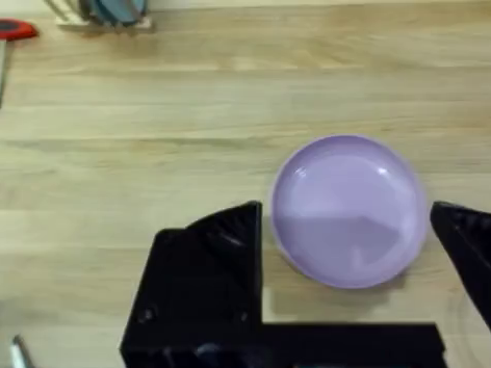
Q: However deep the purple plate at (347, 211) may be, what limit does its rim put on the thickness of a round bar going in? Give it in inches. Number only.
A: 6.5
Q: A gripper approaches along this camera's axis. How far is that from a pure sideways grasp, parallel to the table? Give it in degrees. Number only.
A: 76
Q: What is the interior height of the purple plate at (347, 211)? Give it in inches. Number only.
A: 0.7
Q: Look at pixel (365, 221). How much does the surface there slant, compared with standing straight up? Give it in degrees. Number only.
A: 89
